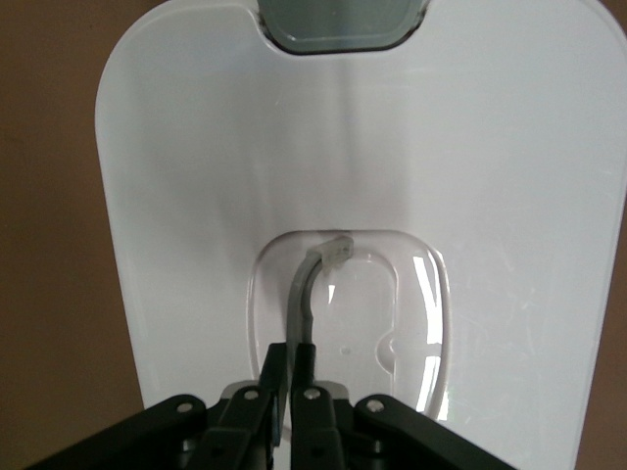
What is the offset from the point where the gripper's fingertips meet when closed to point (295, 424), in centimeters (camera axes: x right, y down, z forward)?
(0.5, -1.3, -6.3)

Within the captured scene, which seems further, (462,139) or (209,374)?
(209,374)

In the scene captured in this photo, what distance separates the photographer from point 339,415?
11.5 centimetres

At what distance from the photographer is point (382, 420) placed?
104 mm

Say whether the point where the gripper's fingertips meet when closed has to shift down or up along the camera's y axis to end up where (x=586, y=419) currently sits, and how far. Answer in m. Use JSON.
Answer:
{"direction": "down", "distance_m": 0.064}

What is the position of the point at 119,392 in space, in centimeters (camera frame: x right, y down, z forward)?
(-19.2, 14.9, 36.6)

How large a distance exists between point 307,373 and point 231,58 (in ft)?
0.597

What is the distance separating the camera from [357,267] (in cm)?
24.1

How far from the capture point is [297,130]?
22.5 cm

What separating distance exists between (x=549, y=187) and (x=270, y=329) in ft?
0.639

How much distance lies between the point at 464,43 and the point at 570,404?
0.239m

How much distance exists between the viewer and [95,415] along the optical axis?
38.1 cm

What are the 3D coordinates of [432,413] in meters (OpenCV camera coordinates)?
(0.078, 0.118, 0.254)

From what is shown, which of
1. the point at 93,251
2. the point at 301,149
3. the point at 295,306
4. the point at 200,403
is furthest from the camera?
the point at 93,251

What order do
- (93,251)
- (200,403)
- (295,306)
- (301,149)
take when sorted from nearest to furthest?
(200,403) < (295,306) < (301,149) < (93,251)

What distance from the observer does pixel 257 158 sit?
23.5 centimetres

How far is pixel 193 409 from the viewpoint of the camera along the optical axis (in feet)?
0.360

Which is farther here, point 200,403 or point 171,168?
point 171,168

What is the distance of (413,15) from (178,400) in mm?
210

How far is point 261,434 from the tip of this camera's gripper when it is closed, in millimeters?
60

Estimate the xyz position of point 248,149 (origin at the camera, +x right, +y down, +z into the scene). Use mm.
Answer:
(-42, -55, 234)

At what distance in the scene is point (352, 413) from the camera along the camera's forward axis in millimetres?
115

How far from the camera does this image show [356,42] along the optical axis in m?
0.207

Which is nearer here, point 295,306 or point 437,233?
point 295,306

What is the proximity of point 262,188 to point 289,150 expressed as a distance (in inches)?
1.18

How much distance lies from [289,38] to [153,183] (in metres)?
0.125

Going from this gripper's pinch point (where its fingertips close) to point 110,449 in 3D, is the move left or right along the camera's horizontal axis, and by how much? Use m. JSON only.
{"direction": "left", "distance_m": 0.041}
